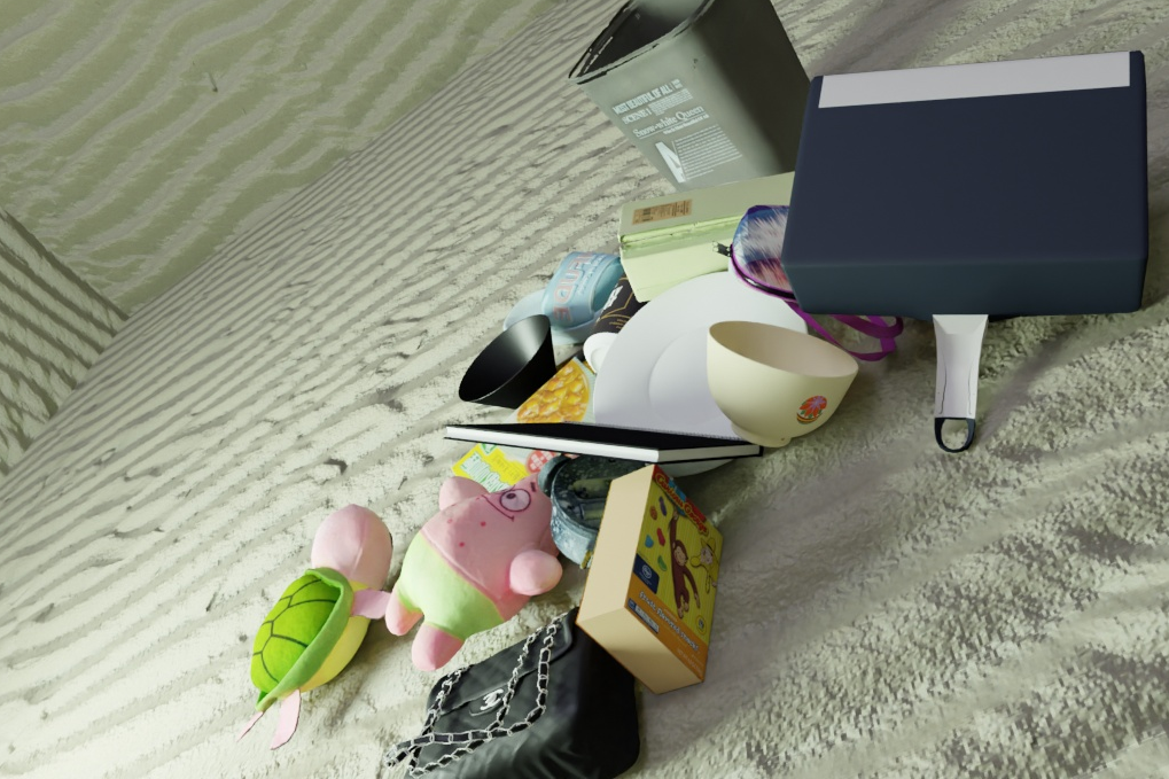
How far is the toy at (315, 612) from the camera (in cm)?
98.1
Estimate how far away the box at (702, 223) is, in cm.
98.9
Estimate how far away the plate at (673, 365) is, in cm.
92.5
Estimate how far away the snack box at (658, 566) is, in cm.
73.3
